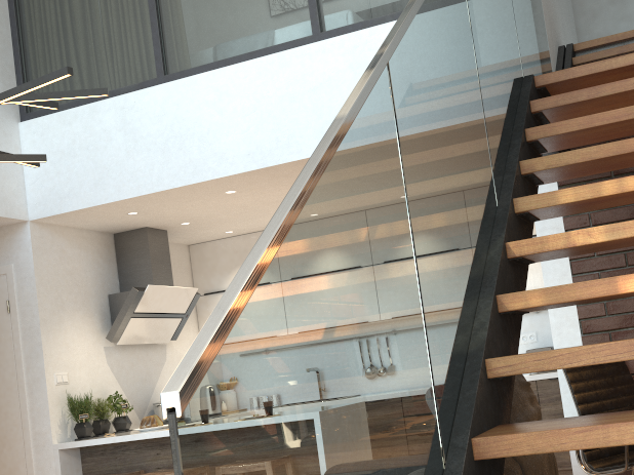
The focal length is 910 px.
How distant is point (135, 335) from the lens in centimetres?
715

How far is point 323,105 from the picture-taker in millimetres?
5653

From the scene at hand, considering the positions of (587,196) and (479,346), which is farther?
(587,196)

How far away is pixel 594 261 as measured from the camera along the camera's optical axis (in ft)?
16.1

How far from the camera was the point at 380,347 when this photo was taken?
5.66 feet

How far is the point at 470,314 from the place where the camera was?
7.96 feet

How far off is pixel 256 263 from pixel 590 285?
4.70ft

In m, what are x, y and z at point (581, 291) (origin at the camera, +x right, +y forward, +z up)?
(0.73, 2.46, -0.15)

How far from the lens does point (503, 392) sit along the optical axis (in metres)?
2.44

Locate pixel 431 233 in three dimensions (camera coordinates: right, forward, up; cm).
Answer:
(28, 221, 1)

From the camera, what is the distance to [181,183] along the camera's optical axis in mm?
6012

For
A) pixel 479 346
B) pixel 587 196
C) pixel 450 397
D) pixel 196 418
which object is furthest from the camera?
pixel 587 196

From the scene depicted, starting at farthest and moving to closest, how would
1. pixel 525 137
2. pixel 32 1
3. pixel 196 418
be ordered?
pixel 32 1
pixel 525 137
pixel 196 418

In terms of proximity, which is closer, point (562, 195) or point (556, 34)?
point (562, 195)

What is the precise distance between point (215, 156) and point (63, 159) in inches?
46.8

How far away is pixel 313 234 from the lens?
152 cm

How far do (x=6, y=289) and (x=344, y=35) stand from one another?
2957 mm

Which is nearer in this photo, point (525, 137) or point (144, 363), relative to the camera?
point (525, 137)

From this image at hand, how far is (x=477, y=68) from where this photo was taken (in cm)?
312

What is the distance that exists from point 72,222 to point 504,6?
3882mm

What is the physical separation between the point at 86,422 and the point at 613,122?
14.3 feet

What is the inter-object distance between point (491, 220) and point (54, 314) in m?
4.38

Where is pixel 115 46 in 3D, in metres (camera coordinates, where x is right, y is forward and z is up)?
(-1.36, 6.36, 1.29)
